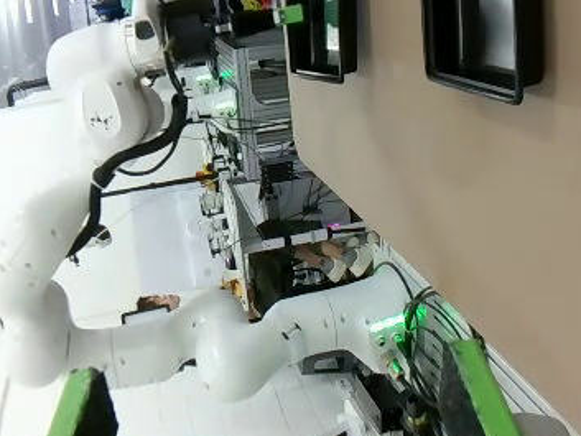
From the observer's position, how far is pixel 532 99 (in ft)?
1.325

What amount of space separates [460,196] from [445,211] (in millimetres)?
37

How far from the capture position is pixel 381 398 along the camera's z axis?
1.210m

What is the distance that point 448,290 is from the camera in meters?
0.594

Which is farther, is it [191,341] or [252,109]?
[252,109]

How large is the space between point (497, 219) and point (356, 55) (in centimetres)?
31.6

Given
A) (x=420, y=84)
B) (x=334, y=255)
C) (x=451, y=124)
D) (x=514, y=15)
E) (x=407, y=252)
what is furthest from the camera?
(x=334, y=255)

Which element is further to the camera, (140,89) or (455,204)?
(140,89)

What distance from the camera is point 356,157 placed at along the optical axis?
2.609 feet

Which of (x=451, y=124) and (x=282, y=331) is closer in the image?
(x=451, y=124)

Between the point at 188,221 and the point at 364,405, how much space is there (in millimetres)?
1844

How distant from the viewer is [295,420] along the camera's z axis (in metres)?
3.368

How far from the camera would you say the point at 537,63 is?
0.376m

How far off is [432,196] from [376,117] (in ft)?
0.489

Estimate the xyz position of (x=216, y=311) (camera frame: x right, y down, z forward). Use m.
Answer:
(-0.129, 0.163, 1.025)

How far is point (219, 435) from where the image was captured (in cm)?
325.5

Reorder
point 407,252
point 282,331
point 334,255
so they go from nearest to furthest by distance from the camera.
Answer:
point 407,252 → point 282,331 → point 334,255

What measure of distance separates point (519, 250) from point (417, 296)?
0.537 m

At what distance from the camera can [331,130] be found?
2.892 feet

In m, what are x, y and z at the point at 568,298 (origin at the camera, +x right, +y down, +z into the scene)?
(0.202, 0.059, 0.400)

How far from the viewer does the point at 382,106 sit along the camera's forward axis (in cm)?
67.6

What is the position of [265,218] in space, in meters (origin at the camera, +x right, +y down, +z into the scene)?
(-0.133, 0.000, 3.220)

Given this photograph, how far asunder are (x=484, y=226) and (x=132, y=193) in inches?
107.44
